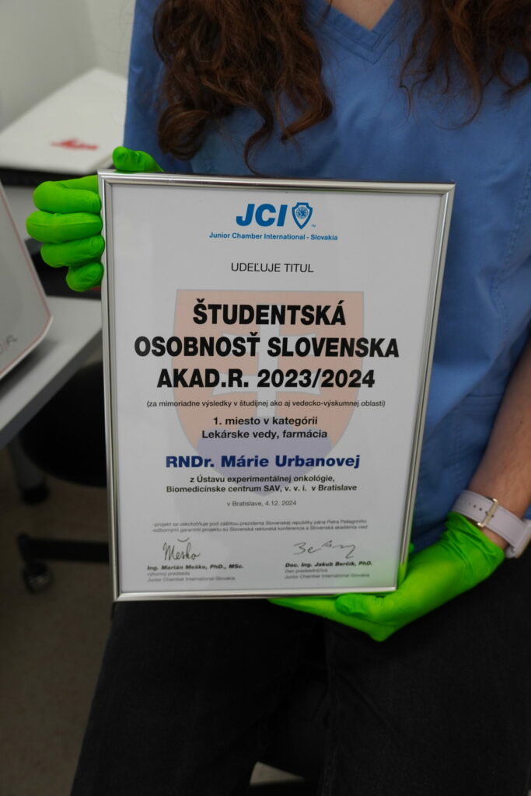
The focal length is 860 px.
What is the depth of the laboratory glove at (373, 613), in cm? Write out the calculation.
Edge pixels: (272, 601), (503, 552)
True size: about 18.2 cm
Size in pixels = sqrt((503 - 272)^2 + (601 - 552)^2) = 236 px
Distance = focal length * true size / size in pixels = 860 * 18.2 / 236 = 66.3 cm
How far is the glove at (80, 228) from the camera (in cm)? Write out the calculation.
Edge pixels: (144, 152), (72, 290)
True size: about 10.4 cm
Size in pixels = sqrt((144 - 72)^2 + (290 - 152)^2) = 156 px
Distance = focal length * true size / size in pixels = 860 * 10.4 / 156 = 57.3 cm
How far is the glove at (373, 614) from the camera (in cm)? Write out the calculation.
Edge pixels: (272, 601), (503, 553)
True size: about 18.2 cm
Size in pixels = sqrt((503 - 272)^2 + (601 - 553)^2) = 236 px
Distance = focal length * true size / size in pixels = 860 * 18.2 / 236 = 66.3 cm
